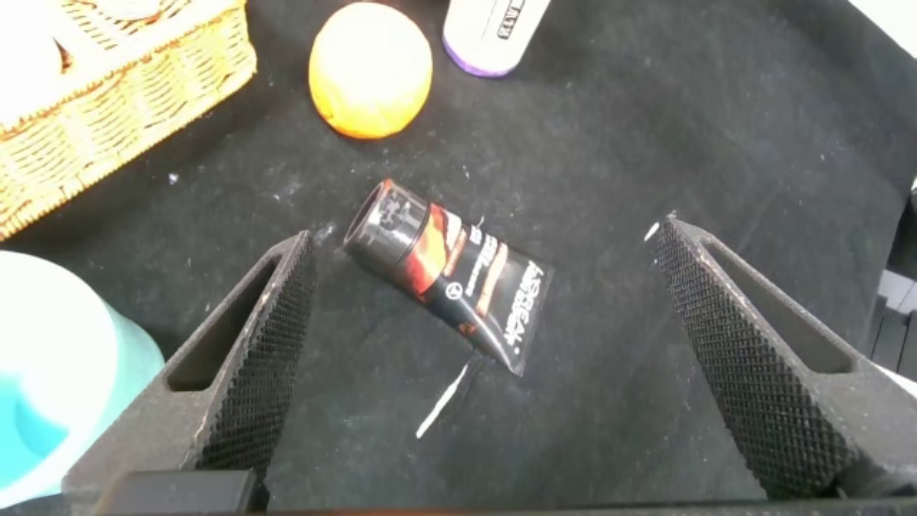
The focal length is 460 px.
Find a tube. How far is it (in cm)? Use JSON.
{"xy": [479, 281], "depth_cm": 26.3}
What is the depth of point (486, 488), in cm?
24.9
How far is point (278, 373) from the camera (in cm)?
9.3
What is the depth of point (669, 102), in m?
0.405
